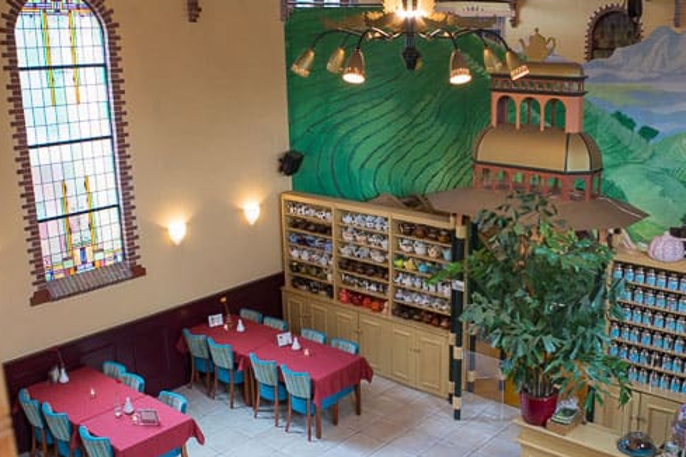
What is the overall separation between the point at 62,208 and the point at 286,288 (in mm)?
3545

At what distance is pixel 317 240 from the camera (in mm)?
11358

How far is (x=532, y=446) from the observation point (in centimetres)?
713

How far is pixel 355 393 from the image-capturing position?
9683 mm

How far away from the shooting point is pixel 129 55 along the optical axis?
9.64 metres

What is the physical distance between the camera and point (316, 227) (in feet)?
37.5

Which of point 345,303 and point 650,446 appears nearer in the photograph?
point 650,446

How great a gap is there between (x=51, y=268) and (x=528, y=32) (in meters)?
9.83

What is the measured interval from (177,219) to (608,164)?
556 centimetres

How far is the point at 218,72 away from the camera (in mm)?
10557

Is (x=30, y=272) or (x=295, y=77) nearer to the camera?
(x=30, y=272)

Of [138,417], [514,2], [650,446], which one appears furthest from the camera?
[514,2]

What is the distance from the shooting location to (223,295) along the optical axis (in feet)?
36.5

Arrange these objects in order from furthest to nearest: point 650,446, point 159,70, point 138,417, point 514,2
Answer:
point 514,2 > point 159,70 > point 138,417 > point 650,446

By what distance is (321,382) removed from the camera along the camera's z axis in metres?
9.05

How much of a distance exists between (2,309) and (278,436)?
3403mm

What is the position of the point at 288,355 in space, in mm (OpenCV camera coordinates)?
(-662, 1569, 9672)

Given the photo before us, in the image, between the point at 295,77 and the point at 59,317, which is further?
the point at 295,77

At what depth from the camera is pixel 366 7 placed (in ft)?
31.4

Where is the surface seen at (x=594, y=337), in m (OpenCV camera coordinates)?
(2.10, 0.91, 6.29)

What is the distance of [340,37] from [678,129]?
504cm

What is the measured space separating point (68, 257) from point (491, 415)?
552cm

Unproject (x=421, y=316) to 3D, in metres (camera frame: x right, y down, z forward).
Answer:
(1.05, 1.17, 10.28)
